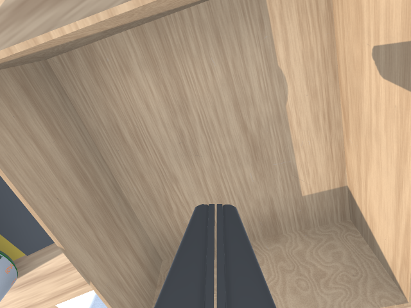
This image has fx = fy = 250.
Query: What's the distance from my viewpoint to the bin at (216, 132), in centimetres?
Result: 15.8 cm.
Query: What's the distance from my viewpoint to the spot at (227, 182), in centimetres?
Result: 17.5 cm.
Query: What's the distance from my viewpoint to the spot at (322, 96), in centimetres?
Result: 14.6 cm.
